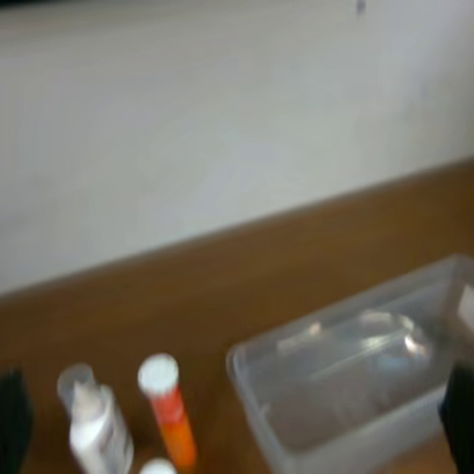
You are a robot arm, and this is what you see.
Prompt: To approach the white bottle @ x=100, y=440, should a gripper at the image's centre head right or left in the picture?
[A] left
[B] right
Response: A

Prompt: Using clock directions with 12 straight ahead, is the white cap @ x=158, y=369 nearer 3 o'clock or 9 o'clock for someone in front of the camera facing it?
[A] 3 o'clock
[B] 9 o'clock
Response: A

